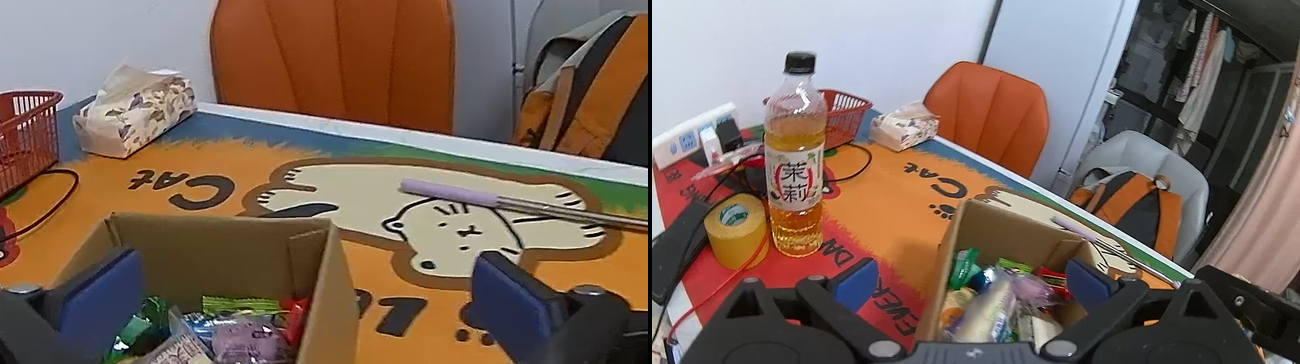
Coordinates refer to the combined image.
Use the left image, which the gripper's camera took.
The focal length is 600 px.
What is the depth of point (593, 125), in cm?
71.0
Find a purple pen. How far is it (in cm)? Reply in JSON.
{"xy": [567, 214], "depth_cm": 45.4}
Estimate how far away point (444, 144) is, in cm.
60.7
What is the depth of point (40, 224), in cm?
56.8
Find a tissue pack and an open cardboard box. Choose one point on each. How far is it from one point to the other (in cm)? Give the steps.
Tissue pack: at (135, 114), depth: about 68.9 cm
Open cardboard box: at (327, 306), depth: about 28.3 cm
Difference in the image plane: about 23.0 cm
Depth difference = 68.9 - 28.3 = 40.6 cm
Total distance = sqrt(difference in the image plane^2 + depth difference^2) = sqrt(23.0^2 + 40.6^2) = 46.7 cm
